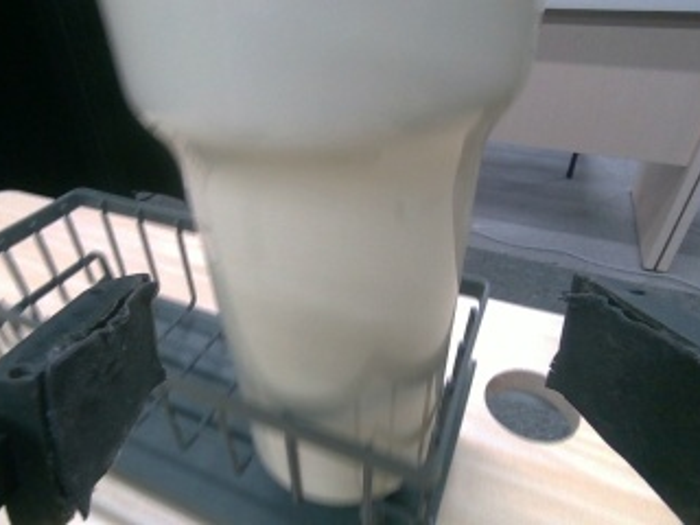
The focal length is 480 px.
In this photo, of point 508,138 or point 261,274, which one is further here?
point 508,138

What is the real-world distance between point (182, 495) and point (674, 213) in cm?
152.4

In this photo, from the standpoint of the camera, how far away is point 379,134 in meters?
0.089

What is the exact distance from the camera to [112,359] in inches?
2.71

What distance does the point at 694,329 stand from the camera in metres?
0.073

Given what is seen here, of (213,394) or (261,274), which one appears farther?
(213,394)

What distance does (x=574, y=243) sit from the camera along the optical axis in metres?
1.603

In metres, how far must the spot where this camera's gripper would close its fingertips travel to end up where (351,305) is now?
0.005

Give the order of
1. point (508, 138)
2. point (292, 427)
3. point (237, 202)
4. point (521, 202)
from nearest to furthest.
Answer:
point (237, 202)
point (292, 427)
point (508, 138)
point (521, 202)

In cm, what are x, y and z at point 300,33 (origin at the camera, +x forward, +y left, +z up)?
(7.7, 0.8, 3.7)

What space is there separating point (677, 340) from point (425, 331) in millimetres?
68

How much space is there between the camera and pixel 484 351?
0.308 m

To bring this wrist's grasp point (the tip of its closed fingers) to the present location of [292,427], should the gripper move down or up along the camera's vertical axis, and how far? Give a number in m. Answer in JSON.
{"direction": "down", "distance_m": 0.043}

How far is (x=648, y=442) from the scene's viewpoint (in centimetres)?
7.6

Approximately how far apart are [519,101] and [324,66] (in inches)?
55.01

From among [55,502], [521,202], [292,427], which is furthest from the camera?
[521,202]

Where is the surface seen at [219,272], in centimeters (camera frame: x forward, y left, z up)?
(12.6, 3.5, -0.3)

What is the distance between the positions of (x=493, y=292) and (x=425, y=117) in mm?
1363

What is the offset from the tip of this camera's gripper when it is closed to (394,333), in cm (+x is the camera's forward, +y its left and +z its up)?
(1.3, -1.2, -1.2)

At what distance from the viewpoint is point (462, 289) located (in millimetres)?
193

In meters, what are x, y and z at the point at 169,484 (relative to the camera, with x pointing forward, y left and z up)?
(0.212, 0.083, -0.102)

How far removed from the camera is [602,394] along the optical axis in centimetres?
8.4

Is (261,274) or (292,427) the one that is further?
(292,427)

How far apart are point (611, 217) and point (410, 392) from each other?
6.058ft

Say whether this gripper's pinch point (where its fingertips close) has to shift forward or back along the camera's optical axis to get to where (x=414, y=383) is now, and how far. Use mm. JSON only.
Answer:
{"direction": "forward", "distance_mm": 30}

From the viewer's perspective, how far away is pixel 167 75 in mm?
87

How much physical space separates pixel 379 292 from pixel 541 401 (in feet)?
0.667
